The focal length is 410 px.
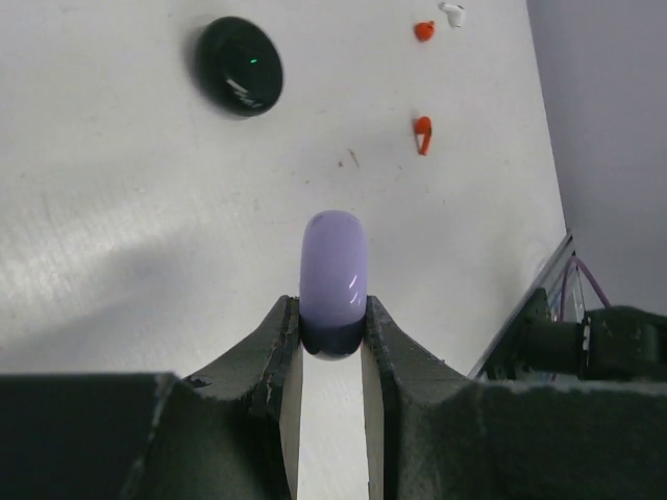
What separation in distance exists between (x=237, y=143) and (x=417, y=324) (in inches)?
8.13

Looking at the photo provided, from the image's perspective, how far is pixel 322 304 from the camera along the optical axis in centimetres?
11.6

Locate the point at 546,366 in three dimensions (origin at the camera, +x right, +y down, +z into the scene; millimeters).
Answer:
(246, 130, 468)

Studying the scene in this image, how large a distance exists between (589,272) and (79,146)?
2.603 feet

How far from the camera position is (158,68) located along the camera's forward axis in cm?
19.2

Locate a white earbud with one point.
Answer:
(453, 14)

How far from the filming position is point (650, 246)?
2.139 feet

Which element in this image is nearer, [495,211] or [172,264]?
[172,264]

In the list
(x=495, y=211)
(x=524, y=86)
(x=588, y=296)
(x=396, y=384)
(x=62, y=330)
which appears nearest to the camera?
(x=396, y=384)

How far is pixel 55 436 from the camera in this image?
0.103 ft

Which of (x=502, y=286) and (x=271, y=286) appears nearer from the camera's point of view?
(x=271, y=286)

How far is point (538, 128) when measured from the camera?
0.598 m

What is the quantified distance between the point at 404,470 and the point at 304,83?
248mm

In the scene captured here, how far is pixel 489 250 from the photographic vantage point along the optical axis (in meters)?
0.450

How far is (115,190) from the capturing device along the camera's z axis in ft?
0.575

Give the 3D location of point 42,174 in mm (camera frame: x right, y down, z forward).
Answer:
(-113, -31, 156)

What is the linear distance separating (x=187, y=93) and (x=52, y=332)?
125 mm

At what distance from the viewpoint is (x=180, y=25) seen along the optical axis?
201 mm
